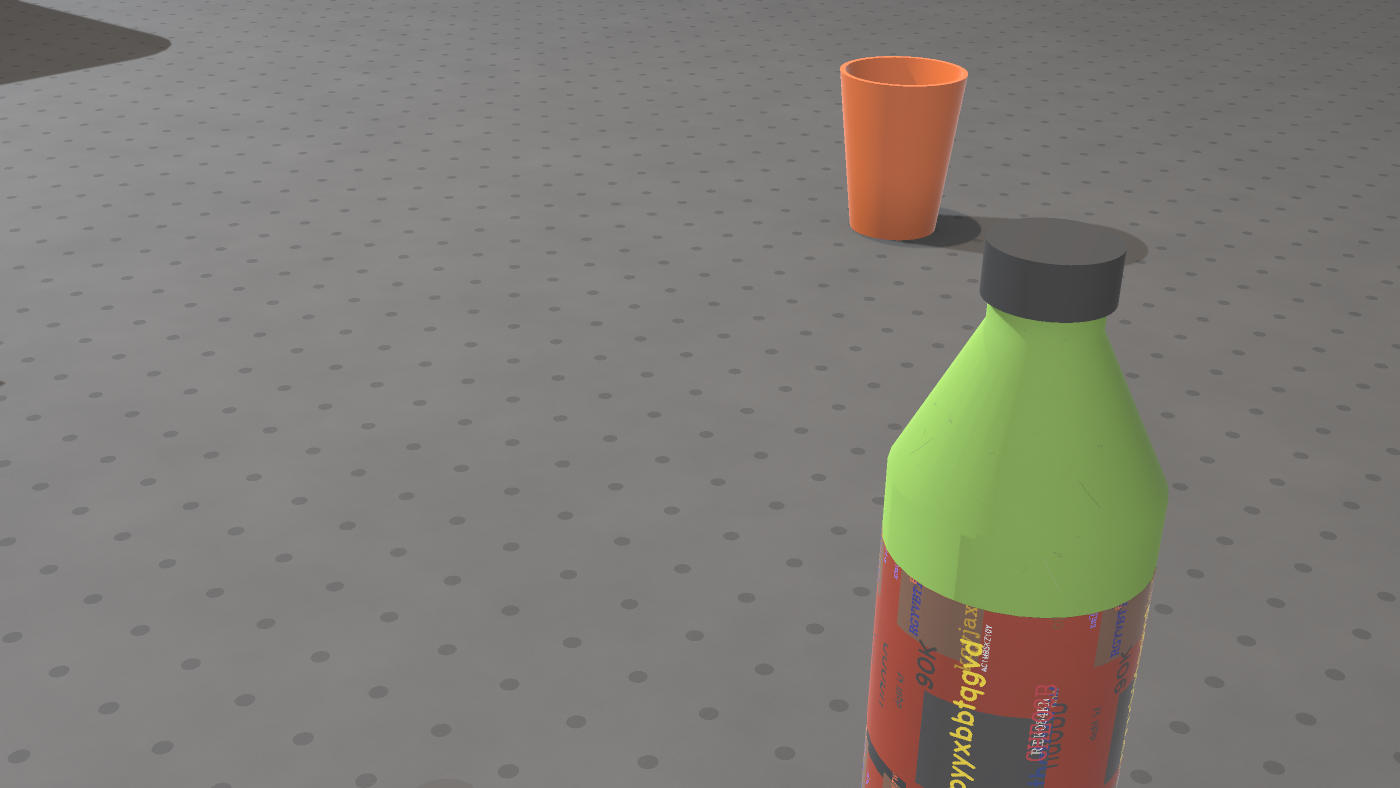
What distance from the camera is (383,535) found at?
0.555 m

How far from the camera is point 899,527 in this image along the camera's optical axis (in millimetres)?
330

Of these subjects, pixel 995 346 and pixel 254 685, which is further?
pixel 254 685

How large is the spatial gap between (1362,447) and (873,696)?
0.369 m

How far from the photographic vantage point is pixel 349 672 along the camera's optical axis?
0.477 m

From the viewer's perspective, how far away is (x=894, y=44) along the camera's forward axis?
1.338 meters

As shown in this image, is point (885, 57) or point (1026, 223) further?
point (885, 57)

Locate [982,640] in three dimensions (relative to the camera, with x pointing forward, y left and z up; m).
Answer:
(0.321, -0.063, -0.055)

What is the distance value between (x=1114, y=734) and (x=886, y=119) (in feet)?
1.756

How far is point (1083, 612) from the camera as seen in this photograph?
12.44 inches

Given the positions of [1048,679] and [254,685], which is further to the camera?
[254,685]

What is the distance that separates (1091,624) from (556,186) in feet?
2.229

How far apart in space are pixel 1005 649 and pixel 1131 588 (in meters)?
0.031

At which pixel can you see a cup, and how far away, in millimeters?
(898,141), 826 millimeters

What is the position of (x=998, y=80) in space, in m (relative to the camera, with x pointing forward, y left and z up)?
(1.218, -0.254, 0.266)

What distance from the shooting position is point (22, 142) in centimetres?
102.1

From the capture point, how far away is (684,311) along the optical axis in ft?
2.486

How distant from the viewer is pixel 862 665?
1.588 ft
